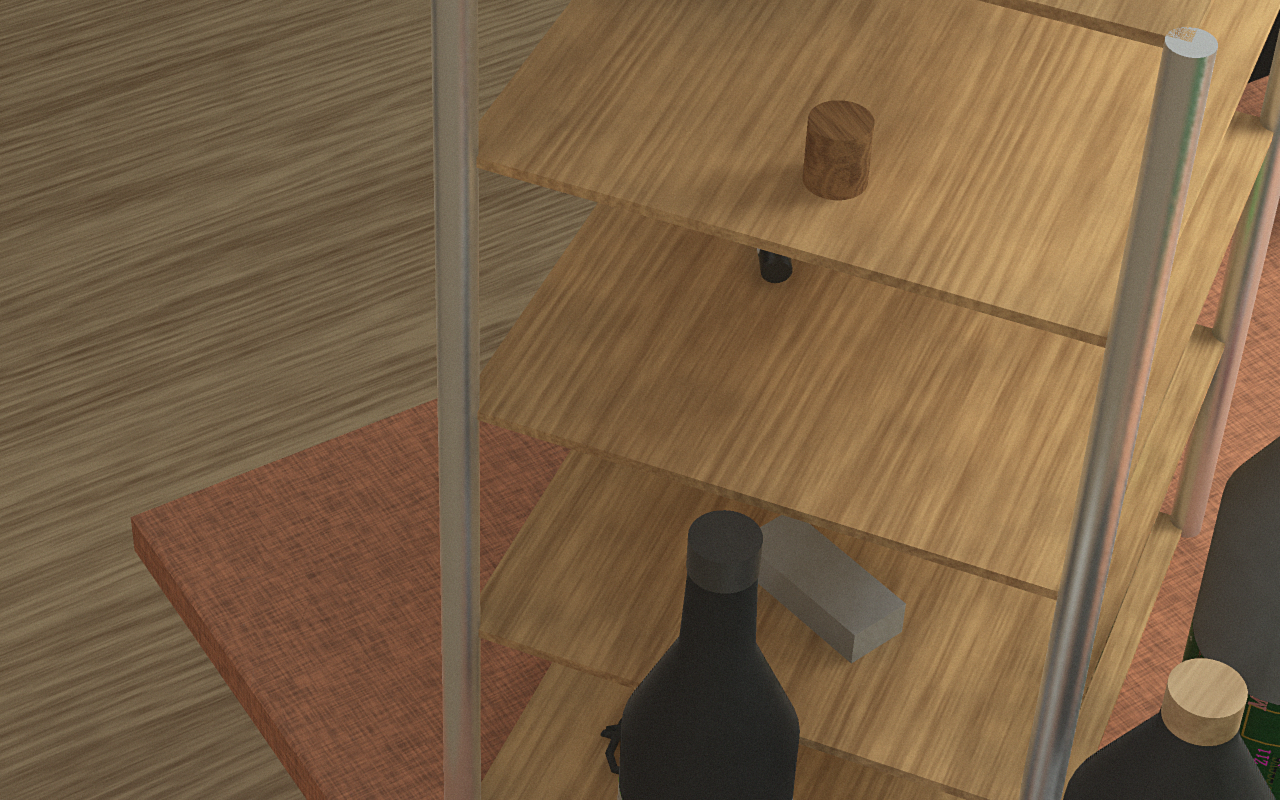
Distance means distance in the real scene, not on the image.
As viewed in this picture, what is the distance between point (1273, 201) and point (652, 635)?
1.260 feet

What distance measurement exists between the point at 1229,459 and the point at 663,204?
615mm

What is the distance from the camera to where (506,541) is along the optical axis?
1.563m

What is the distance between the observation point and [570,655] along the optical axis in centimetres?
131.2

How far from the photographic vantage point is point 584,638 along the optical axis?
1.321 metres

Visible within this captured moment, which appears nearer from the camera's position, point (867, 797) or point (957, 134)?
point (957, 134)

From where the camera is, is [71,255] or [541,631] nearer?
[541,631]

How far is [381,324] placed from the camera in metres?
2.686

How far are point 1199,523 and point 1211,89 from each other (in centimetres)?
44.2

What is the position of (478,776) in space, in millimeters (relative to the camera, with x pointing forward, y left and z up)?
(1392, 78, -182)

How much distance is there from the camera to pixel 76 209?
279.4 cm

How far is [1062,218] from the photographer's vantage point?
1.122 metres

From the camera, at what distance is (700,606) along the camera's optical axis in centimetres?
115.8

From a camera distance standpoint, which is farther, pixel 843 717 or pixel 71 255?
pixel 71 255

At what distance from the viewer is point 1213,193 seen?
1359 millimetres

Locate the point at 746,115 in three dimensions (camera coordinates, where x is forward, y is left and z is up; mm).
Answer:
(1164, -43, 115)

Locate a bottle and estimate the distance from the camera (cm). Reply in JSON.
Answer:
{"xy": [712, 687], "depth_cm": 118.1}

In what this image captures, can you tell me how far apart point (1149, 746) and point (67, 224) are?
185.9 cm
